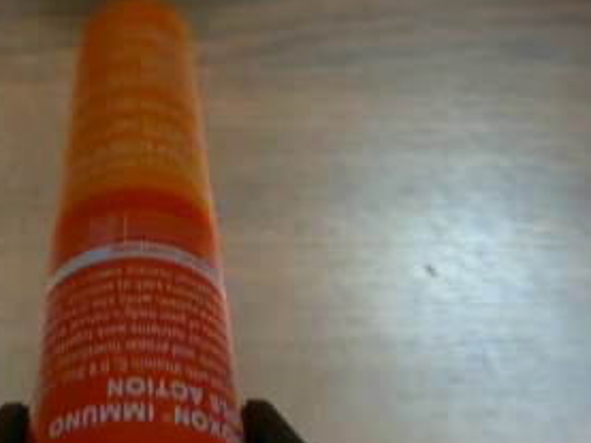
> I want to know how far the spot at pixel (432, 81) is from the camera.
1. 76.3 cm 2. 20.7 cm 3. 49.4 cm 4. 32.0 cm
2
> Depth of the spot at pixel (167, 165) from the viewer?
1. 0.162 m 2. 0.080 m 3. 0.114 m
3
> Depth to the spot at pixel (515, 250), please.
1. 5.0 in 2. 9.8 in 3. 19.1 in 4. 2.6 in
2
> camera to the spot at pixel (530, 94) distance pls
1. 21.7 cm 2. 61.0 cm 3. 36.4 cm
1
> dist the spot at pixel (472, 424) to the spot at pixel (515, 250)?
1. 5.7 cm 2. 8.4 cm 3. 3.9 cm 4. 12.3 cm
2
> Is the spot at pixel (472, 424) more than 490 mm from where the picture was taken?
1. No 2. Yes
1
